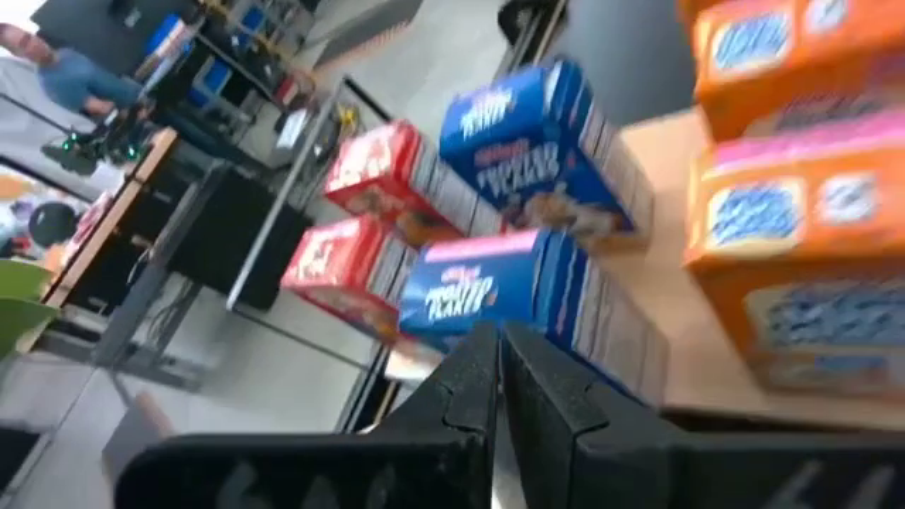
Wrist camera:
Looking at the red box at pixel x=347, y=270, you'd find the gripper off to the right in this shot.
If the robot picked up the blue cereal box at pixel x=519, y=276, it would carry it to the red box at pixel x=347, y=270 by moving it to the left in the frame.
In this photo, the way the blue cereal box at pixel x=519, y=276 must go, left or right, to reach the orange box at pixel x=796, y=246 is right.
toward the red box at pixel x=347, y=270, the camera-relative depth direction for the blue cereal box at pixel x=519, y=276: farther
